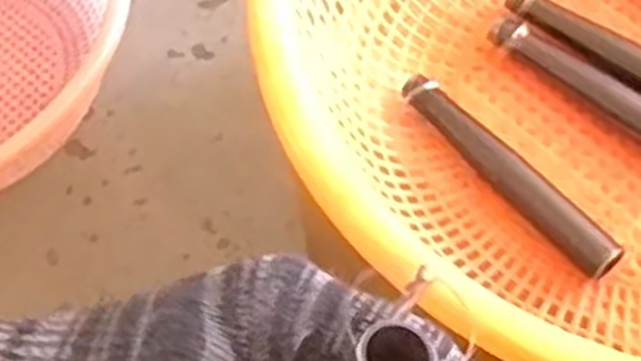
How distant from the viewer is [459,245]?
47.4 centimetres

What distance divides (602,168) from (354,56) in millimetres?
148

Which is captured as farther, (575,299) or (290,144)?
(575,299)

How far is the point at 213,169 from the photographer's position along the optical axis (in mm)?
846

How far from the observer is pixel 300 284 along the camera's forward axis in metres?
0.23

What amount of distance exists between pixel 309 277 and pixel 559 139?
305 millimetres

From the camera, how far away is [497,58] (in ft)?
1.73

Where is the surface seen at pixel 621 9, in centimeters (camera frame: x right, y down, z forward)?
(18.1, -10.3, 54.3)

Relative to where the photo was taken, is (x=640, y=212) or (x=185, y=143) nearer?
(x=640, y=212)

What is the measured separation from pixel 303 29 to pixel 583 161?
17.3 cm

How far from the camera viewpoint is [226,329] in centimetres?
22.4

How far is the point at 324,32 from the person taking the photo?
463mm

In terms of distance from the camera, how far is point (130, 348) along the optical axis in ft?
0.73

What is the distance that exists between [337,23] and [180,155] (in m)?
0.41

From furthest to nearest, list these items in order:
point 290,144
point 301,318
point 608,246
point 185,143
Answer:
1. point 185,143
2. point 608,246
3. point 290,144
4. point 301,318

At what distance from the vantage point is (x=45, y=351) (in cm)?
23.1

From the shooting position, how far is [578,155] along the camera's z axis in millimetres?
494

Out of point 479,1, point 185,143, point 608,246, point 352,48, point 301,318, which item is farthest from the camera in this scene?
point 185,143

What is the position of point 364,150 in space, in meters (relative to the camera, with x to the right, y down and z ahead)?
(0.023, -0.016, 0.478)

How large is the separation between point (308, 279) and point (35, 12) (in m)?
0.80

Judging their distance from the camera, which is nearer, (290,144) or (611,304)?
(290,144)

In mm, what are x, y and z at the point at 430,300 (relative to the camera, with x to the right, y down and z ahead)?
(43, 47, 352)

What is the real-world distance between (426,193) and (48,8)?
594 mm
